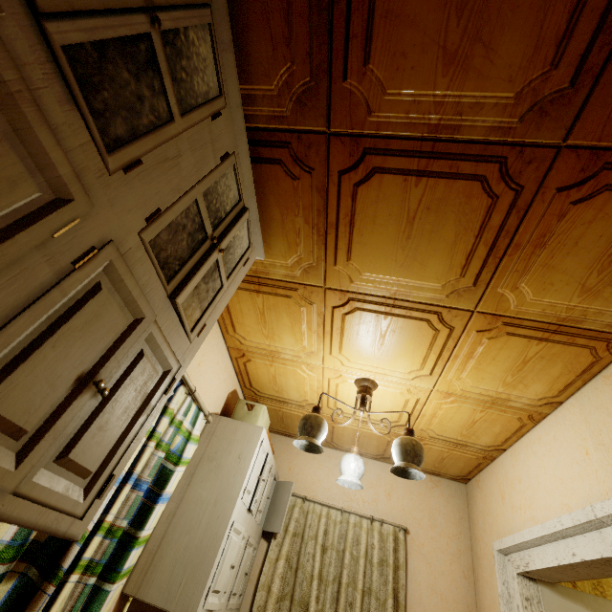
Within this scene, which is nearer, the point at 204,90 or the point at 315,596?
the point at 204,90

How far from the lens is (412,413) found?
2.58 m

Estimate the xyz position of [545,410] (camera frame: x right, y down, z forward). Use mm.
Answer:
(1642, 718, 2098)

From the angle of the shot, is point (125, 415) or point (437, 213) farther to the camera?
point (437, 213)

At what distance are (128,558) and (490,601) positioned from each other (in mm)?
2748

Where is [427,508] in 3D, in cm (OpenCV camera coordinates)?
(126, 208, 315)

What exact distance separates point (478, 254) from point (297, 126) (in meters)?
0.99

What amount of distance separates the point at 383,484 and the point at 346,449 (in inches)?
20.1

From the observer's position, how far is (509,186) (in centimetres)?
120

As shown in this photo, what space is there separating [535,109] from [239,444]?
2521 millimetres

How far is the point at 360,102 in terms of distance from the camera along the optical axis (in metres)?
1.14

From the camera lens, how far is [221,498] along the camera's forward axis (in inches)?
82.7

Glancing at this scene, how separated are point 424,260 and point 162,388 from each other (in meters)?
1.29

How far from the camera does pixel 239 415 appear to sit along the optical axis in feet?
8.68

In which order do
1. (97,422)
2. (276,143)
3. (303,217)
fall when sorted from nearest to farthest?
(97,422) < (276,143) < (303,217)

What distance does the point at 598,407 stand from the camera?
67.2 inches

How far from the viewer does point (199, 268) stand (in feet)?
3.51

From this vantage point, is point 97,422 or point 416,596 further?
point 416,596

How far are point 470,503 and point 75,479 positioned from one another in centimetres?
360

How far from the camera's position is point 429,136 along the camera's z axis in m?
1.15

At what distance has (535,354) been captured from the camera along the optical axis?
5.80ft

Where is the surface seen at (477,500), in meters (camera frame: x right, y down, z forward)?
(1.66, 1.88, 2.96)

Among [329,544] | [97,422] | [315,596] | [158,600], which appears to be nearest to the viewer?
[97,422]
